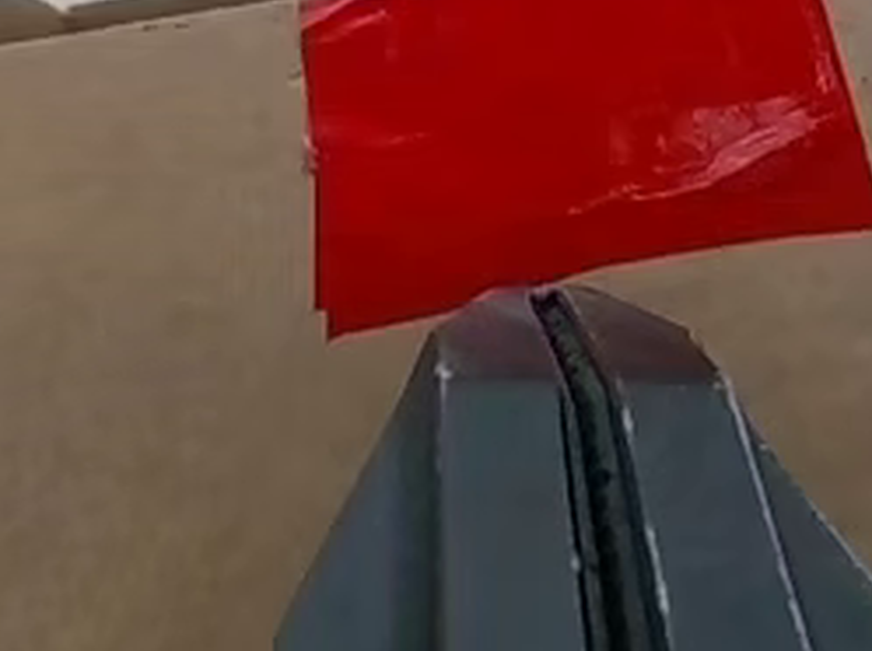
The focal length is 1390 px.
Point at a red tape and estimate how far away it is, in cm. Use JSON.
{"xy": [530, 120], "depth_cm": 12.2}
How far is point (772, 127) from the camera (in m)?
0.118
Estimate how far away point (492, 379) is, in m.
0.075
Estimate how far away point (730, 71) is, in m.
0.122
